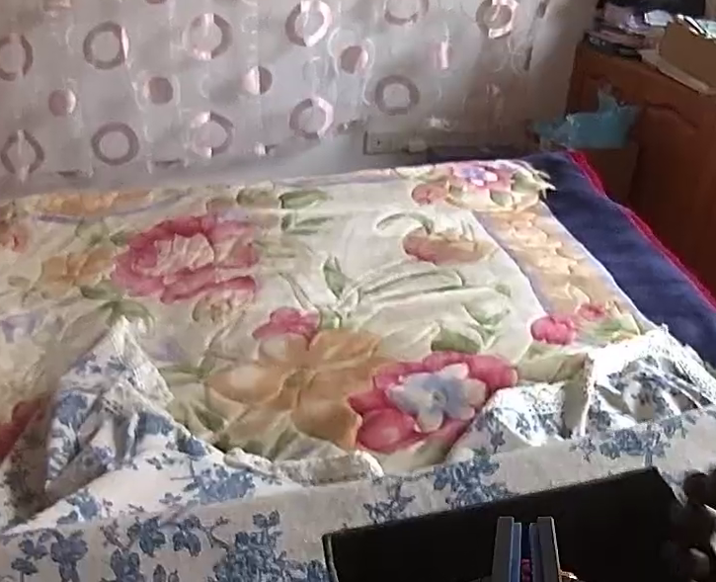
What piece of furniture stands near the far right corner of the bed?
A brown wooden cabinet stands next to that corner of the bed.
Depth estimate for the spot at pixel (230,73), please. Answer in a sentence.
As far as I can tell, the spot at pixel (230,73) is 182 cm from the camera.
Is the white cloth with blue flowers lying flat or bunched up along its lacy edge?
Its lacy edge is bunched up and folded in places.
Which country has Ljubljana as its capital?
Slovenia
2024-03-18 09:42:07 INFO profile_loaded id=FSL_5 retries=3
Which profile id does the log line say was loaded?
The loaded profile id is FSL_5.
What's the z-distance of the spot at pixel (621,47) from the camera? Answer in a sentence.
The spot at pixel (621,47) has a depth from the camera of 186 cm.
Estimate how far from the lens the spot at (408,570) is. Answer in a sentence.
In this image, the depth of the spot at (408,570) is roughly 19 cm.
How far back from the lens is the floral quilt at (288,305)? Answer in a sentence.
In this image, the depth of the floral quilt at (288,305) is roughly 91 cm.
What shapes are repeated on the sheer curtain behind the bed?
Rings and filled circles
